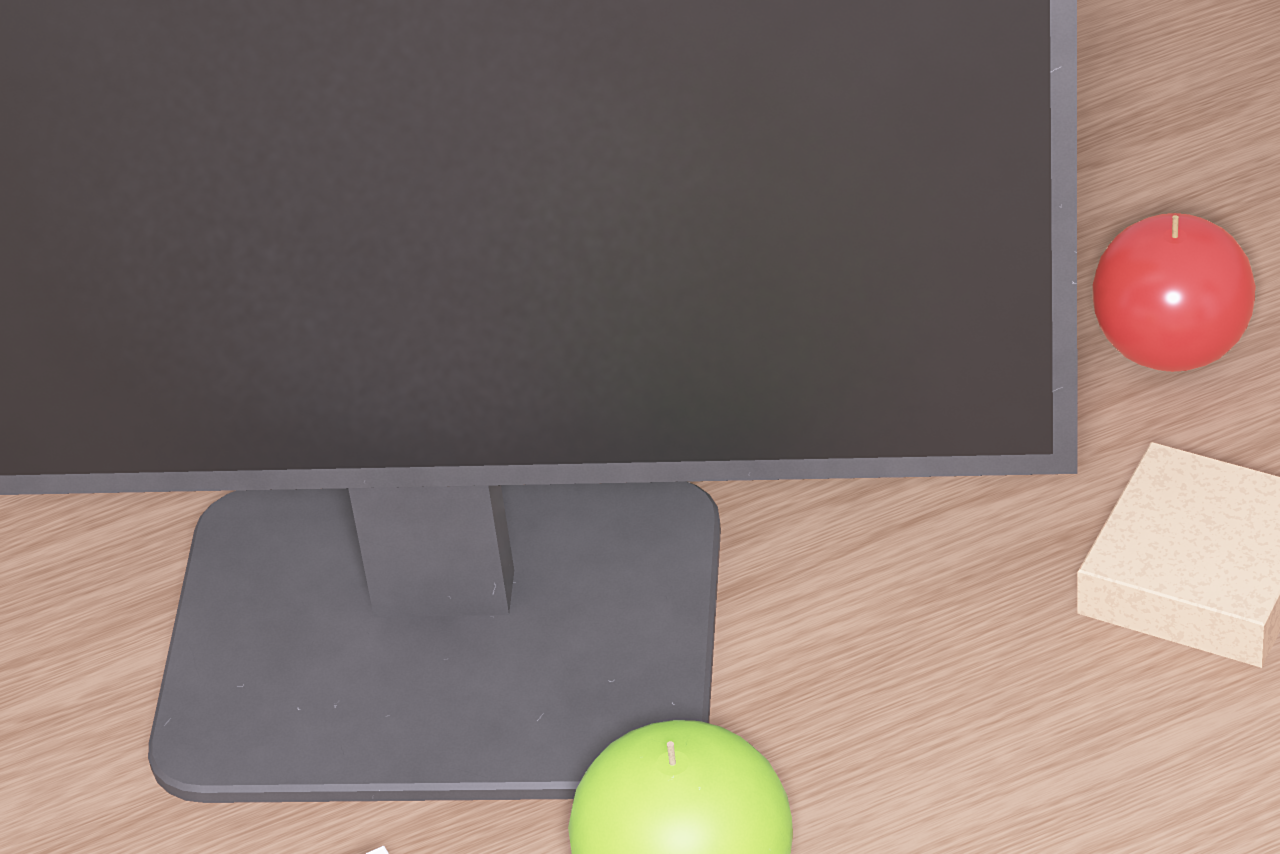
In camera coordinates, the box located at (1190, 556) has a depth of 1.38 metres.
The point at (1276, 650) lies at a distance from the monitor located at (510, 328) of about 0.33 metres.
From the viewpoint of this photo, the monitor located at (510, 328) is 1.29 metres away.
